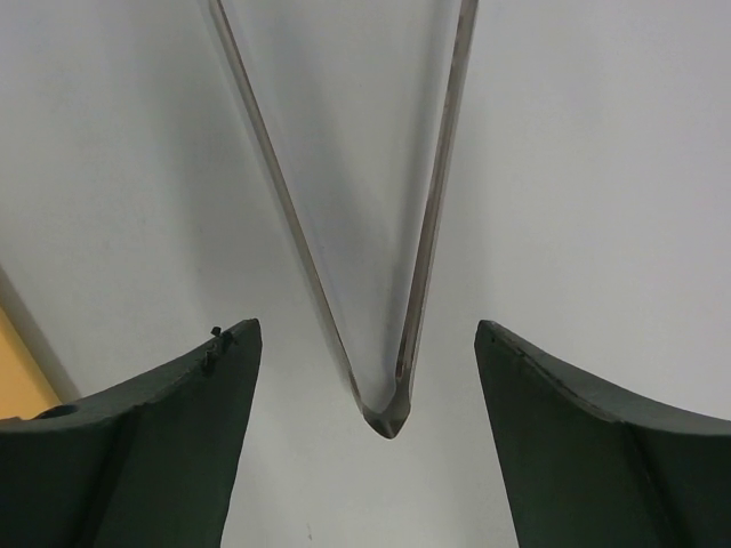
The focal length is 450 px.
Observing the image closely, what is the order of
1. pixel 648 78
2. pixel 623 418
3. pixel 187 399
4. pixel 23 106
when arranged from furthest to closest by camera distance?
pixel 648 78, pixel 23 106, pixel 187 399, pixel 623 418

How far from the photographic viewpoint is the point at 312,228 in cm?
19.6

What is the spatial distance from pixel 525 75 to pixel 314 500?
22.4 cm

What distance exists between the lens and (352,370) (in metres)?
0.21

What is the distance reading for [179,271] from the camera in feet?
0.62

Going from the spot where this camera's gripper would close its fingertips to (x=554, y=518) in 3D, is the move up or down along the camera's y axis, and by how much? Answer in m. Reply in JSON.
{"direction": "down", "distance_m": 0.030}

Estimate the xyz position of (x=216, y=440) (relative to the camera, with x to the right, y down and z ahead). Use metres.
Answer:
(-0.037, 0.040, 0.108)

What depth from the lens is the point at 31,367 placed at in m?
0.18

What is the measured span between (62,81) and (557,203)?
8.59 inches

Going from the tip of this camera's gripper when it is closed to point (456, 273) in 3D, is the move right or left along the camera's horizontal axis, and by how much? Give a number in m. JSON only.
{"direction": "right", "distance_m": 0.041}

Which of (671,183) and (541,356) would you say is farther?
(671,183)

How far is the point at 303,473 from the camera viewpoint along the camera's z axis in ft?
0.70

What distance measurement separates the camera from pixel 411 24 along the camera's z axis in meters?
0.19

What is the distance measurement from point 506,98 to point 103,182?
0.18 meters

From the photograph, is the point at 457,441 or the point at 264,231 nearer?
the point at 264,231

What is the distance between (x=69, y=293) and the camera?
18.5 cm

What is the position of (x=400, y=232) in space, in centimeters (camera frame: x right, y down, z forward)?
(1.3, -2.0, 20.3)

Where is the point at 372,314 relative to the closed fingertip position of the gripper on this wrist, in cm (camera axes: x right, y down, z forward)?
(0.2, 0.1, 5.7)

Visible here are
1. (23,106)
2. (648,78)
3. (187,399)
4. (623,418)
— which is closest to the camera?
(623,418)

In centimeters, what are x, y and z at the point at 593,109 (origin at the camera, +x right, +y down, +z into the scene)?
(10.6, -8.0, 21.0)

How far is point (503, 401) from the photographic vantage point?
119mm

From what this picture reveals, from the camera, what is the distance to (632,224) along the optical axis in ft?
0.73

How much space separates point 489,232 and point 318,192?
0.08 meters

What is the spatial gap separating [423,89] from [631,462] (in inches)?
6.81

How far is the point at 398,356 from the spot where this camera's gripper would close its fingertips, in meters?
0.07

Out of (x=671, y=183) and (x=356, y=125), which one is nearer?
(x=356, y=125)

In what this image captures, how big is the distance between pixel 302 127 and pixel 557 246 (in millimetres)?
132
